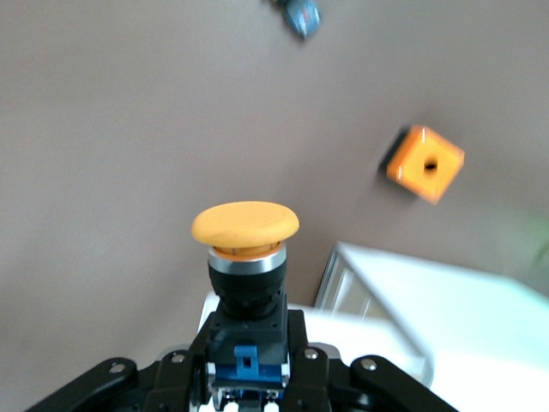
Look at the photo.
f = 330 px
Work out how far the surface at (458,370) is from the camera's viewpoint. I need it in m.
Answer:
It's roughly 0.299 metres from the lens.
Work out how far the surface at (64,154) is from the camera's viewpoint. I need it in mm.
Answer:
The camera is 456 millimetres from the surface at (64,154).
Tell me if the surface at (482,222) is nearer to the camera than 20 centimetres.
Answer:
no
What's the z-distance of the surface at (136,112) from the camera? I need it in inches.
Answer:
Maybe 17.8 inches.
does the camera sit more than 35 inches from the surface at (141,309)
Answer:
no
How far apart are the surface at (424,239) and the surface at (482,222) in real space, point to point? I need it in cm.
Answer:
Just about 11.1 centimetres.
